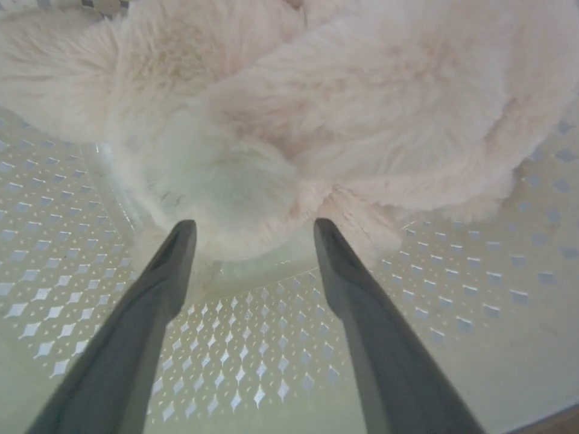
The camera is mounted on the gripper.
Measure how far pixel <2, 177> and pixel <253, 310> are from each other. (in centimeters) Return JSON.
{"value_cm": 17.7}
Measure how far pixel <57, 280> and pixel <54, 191> are from each other. (in centimeters) Return JSON.
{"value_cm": 5.9}
Measure how far pixel <64, 177> and pixel <62, 286> are from each other. (in centimeters) Return JSON.
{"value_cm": 7.5}
Along the viewing direction, how far away is pixel <62, 286>? (in centimeters) Return JSON.
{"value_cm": 16.6}
For my depth test, please say which of pixel <2, 177> and pixel <64, 177> is the farther object. Return JSON.
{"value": "pixel <64, 177>"}
Would you say pixel <253, 310> sits under 50 centimetres away from the camera? Return JSON.
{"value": true}
What's the distance to pixel <54, 191> from the camera position? (in centimeters) Return JSON.
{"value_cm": 17.9}
Is pixel <57, 164> in excess of 31 centimetres from the lens? Return JSON.
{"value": false}
